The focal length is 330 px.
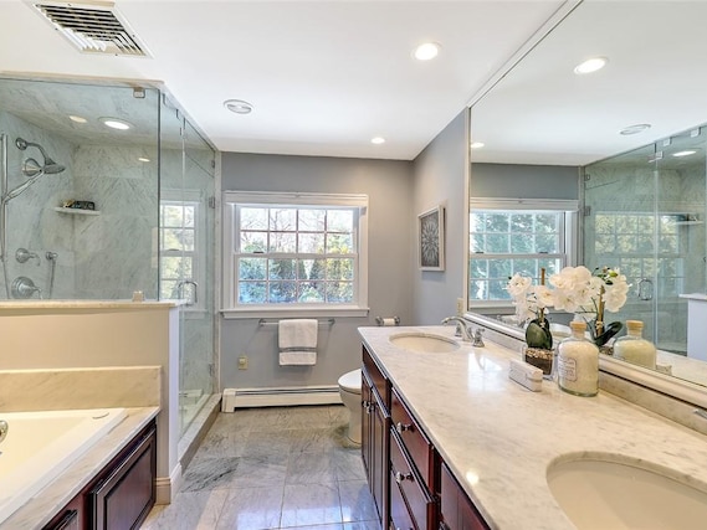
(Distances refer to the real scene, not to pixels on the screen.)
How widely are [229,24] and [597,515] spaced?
1.99m

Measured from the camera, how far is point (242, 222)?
3.01 meters

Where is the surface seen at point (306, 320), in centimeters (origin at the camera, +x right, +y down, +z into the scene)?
(-43, 50, 292)

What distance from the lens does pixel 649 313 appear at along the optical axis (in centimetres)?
106

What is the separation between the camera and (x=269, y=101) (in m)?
2.01

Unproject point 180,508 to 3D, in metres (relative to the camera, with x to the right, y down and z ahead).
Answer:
(-0.91, 1.29, 1.71)

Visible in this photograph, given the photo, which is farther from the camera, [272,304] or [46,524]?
[272,304]

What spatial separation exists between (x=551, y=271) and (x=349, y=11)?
138cm

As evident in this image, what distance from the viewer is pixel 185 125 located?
2.30 meters

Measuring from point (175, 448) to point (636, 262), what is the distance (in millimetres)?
2362

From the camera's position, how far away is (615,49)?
1.14m

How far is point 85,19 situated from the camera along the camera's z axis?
1.33m

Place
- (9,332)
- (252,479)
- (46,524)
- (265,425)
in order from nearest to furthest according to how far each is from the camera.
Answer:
(46,524) < (9,332) < (252,479) < (265,425)

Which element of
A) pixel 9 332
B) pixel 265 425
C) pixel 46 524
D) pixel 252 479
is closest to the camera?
pixel 46 524

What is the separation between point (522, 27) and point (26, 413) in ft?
9.35

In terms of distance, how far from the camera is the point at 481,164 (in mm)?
1954

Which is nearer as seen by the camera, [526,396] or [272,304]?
[526,396]

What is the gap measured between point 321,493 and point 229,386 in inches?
56.2

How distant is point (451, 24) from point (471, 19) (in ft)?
0.25

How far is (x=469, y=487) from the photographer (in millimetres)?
630

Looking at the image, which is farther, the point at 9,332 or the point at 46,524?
the point at 9,332

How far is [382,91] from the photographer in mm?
1885

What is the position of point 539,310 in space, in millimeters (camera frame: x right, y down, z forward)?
(712, 175, 1264)
